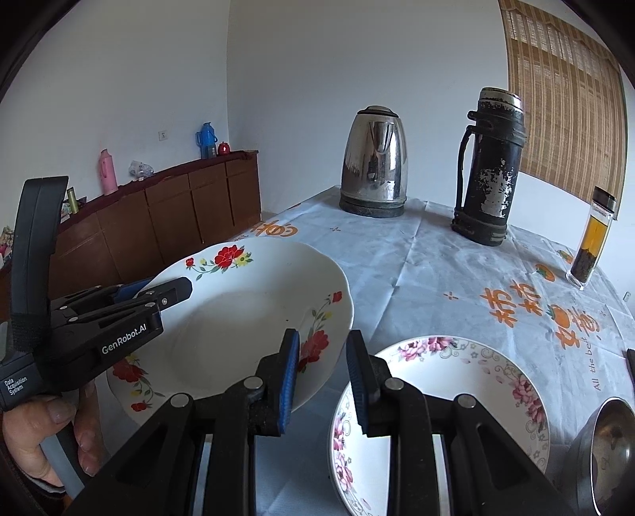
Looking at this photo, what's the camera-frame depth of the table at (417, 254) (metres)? 0.379 metres.
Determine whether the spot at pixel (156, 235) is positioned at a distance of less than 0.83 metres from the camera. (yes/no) No.
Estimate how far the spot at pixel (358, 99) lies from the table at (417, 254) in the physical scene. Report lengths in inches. 65.7 inches.
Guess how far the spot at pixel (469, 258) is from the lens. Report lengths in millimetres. 366 millimetres.
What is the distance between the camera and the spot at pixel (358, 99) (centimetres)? 146.5 centimetres.
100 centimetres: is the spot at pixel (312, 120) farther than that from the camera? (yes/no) Yes.
